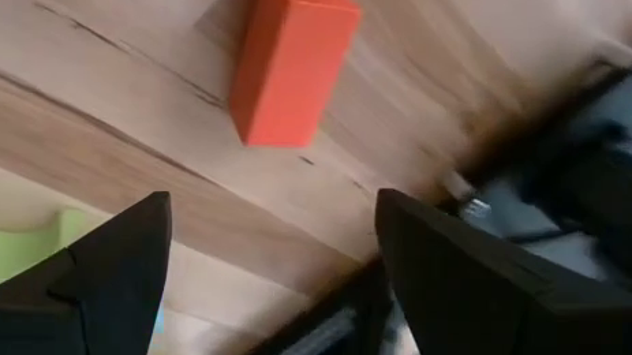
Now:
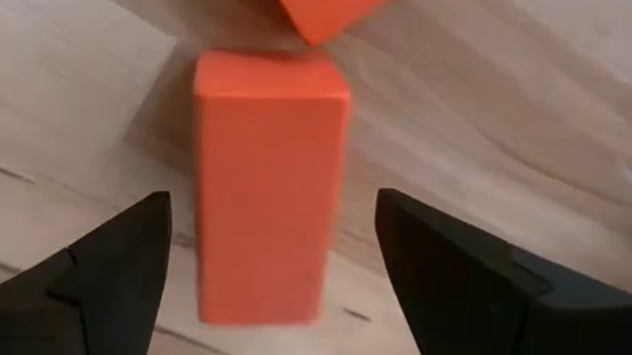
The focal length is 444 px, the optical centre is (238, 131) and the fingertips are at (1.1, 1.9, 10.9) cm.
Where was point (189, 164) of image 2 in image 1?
[234, 48]
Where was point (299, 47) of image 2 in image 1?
out of view
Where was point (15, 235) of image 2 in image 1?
[98, 89]
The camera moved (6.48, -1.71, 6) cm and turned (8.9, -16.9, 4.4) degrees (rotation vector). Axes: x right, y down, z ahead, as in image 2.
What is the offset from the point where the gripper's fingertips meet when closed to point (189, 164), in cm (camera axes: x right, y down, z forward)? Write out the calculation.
In image 1: (234, 48)
Lens distortion: small
Without the rotation = (234, 48) rotated by (-8.9, 16.9, -4.4) degrees = (364, 112)
Disparity in x = 364 - 189 = 175 px
Pixels from centre = 364 - 238 = 126 px
Depth = (focal length * move right - pixels from centre * move ahead) / disparity = (444 * 6.48 - 126 * 6) / 175 = (2877.12 - 756) / 175 = 2121.12 / 175 = 12.1 cm
Right of the camera = (x - centre x) * depth / focal length = (189 - 238) * 12.1 / 444 = -1.3 cm
Down from the camera = (y - centre y) * depth / focal length = (164 - 131) * 12.1 / 444 = 0.9 cm
Offset = (right, down, depth) - fingertips = (-1.3, 0.9, 12.1) - (1.1, 1.9, 10.9) = (-2.4, -1.0, 1.2) cm
Would closing now pinch that exact spot? maybe
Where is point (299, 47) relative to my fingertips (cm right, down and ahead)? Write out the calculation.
In image 1: out of view, so can't triangulate
Depth ≈ 10.8 cm
Right of the camera = (x - centre x) * depth / focal length = (299 - 238) * 10.8 / 444 = 1.5 cm
Down from the camera = (y - centre y) * depth / focal length = (47 - 131) * 10.8 / 444 = -2.0 cm
Offset = (right, down, depth) - fingertips = (1.5, -2.0, 10.8) - (1.1, 1.9, 10.9) = (0.4, -3.9, -0.1) cm
Would closing now pinch that exact spot? no
